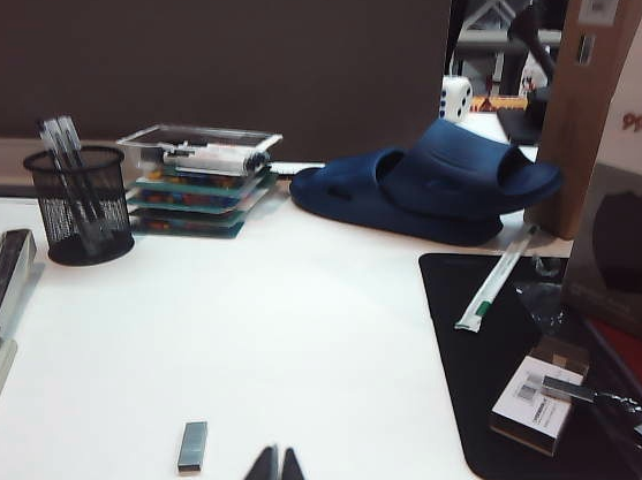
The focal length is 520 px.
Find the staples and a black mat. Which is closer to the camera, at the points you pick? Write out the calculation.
Staples: at (191, 446), depth ≈ 31.0 cm
Black mat: at (484, 368), depth ≈ 37.9 cm
Compare the depths: 31.0 < 37.9
Closer: staples
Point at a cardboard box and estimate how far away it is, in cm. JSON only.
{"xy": [632, 155], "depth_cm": 37.2}
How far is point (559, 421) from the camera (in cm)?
31.1
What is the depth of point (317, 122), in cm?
74.9
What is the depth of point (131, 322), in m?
0.43
